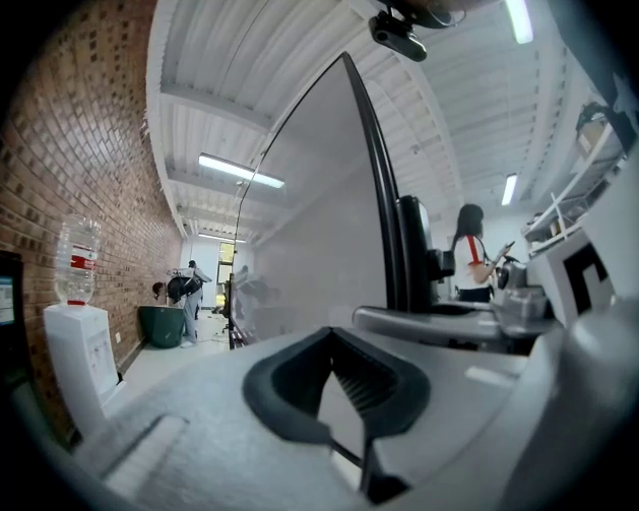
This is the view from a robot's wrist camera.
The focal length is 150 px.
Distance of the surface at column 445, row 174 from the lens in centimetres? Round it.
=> 187 cm
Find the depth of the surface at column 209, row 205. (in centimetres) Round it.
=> 298 cm
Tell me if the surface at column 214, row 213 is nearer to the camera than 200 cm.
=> No
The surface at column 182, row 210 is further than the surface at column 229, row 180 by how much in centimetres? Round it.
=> 53 cm
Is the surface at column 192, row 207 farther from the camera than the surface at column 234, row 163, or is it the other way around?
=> The surface at column 192, row 207
